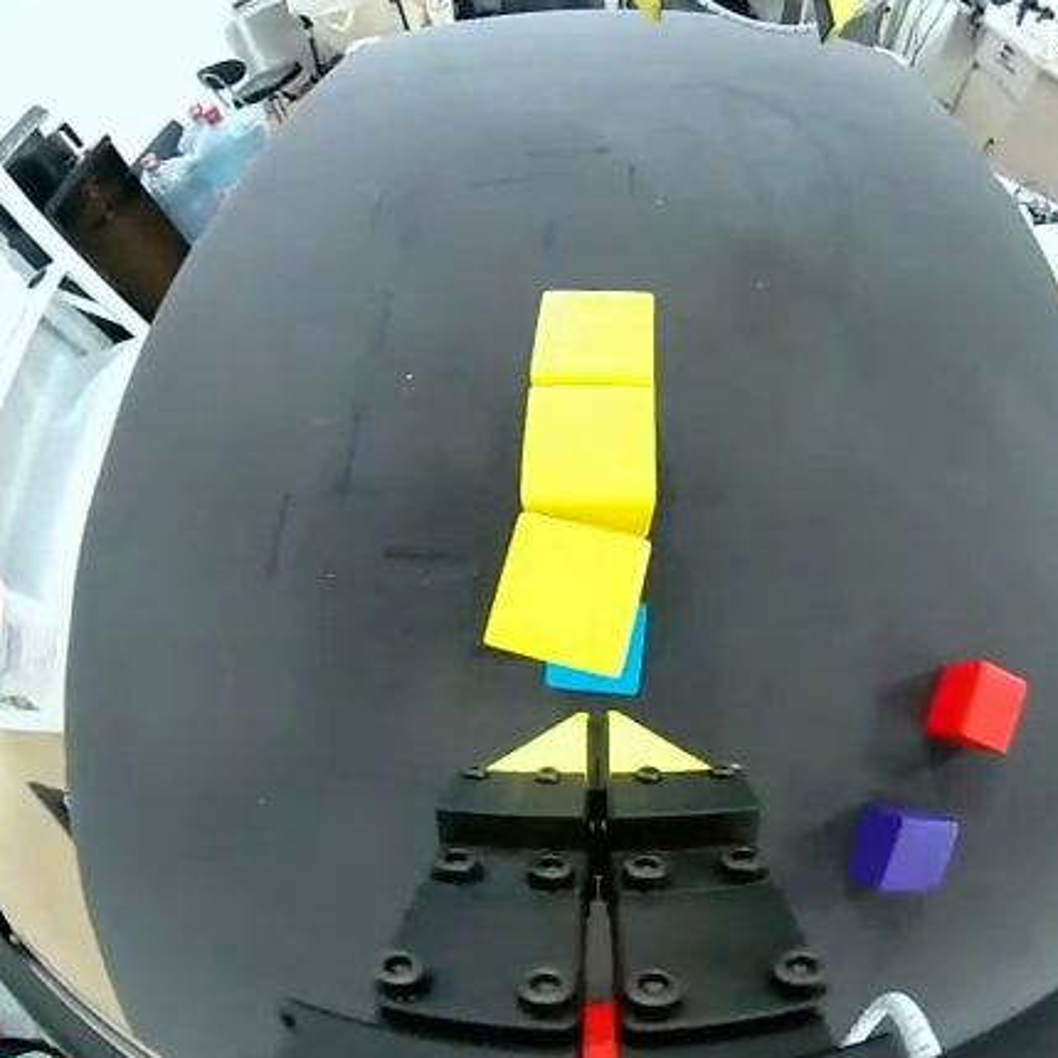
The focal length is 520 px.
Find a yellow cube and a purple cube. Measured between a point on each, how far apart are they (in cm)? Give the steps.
Yellow cube: pixel (568, 590), depth: about 10.9 cm
Purple cube: pixel (903, 844), depth: about 13.7 cm
Offset across the image: about 15.6 cm
Depth offset = 13.7 - 10.9 = 2.8 cm
Distance = sqrt(offset across the image^2 + depth offset^2) = sqrt(15.6^2 + 2.8^2) = 15.8 cm
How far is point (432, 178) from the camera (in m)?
0.28
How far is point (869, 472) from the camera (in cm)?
20.9
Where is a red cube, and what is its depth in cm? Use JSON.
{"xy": [975, 709], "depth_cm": 15.0}
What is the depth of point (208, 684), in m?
0.19
